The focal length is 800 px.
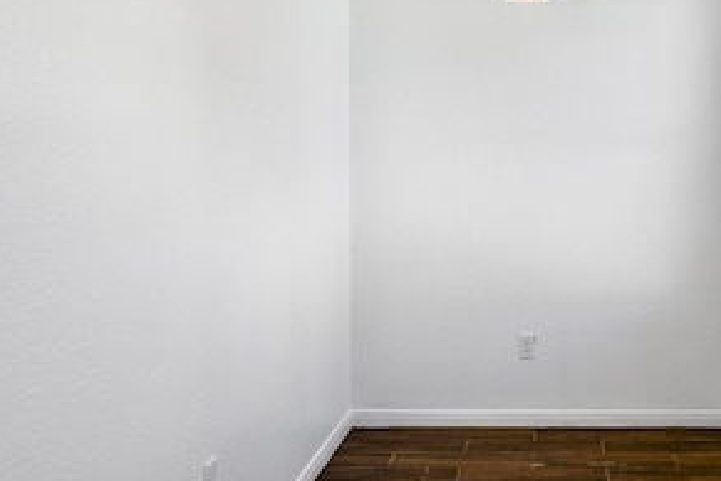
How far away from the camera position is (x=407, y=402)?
3972 mm

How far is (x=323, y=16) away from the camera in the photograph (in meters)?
3.40

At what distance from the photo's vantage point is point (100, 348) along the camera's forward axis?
1.85 m

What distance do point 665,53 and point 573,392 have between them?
167 centimetres

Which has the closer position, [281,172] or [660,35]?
[281,172]

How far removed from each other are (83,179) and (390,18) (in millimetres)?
2319

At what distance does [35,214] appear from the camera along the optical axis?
161 cm

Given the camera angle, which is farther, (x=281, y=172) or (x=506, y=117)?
(x=506, y=117)

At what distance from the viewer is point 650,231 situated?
142 inches

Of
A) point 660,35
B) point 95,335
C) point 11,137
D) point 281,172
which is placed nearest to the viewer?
point 11,137

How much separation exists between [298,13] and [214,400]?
4.81ft

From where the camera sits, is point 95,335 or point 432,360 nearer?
point 95,335

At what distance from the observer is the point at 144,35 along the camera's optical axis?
196 centimetres

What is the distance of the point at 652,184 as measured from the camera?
11.7 feet

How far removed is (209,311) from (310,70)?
1.26 m

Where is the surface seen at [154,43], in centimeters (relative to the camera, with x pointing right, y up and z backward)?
(-48, 48, -201)

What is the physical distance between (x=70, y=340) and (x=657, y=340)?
2754 mm

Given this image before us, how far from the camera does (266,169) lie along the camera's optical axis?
2.80m

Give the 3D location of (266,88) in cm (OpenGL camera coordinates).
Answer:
(-31, 52, -278)

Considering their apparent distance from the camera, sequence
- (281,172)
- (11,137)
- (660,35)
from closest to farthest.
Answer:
(11,137)
(281,172)
(660,35)

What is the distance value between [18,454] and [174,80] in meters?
0.93

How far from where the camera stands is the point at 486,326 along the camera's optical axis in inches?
152

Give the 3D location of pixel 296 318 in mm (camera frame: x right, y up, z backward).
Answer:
(-220, -280, -3160)
